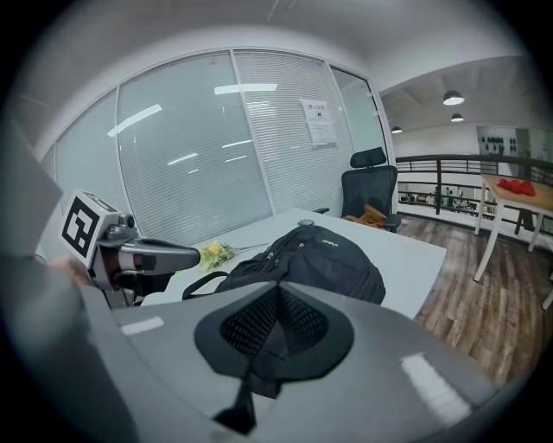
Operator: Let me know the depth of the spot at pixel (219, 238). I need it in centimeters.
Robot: 86.6 cm
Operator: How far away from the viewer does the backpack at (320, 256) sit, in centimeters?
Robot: 32.7 cm
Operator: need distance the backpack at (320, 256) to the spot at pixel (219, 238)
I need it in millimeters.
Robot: 750 mm
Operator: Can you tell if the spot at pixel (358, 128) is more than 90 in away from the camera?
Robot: no
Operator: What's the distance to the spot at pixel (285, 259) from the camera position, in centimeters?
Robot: 36.1 cm
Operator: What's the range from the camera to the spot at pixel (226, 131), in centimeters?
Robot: 84.5 cm
